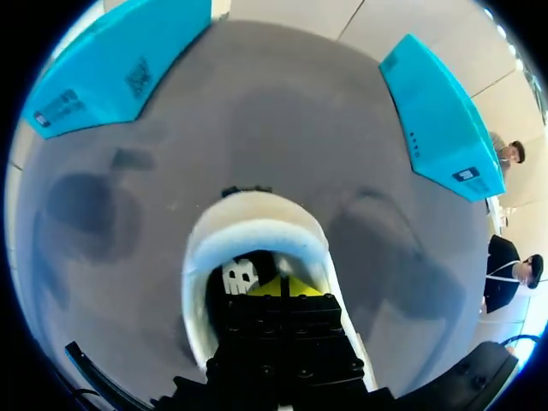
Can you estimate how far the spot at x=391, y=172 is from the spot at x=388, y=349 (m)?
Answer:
0.269 m
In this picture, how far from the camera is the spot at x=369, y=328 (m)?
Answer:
0.176 m
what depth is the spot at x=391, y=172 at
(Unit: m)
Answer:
0.223 m
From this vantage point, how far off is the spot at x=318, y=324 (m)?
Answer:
0.065 m
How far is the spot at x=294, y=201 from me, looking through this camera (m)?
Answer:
0.179 m
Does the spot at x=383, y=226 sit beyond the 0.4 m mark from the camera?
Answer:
nope
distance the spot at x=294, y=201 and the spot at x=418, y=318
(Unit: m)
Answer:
0.287 m
